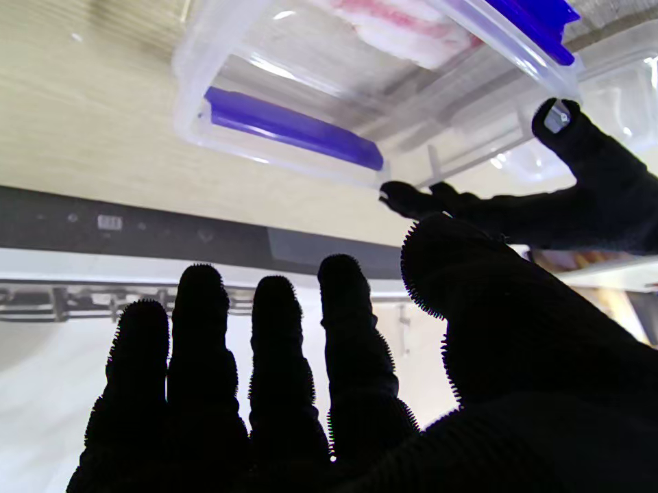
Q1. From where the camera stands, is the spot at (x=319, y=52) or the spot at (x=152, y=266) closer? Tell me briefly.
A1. The spot at (x=319, y=52), it seems.

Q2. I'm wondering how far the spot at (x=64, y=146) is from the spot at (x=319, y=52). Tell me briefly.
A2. It's about 235 millimeters.

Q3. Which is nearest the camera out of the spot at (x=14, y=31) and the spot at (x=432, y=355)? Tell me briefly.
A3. It looks like the spot at (x=14, y=31) is nearer.

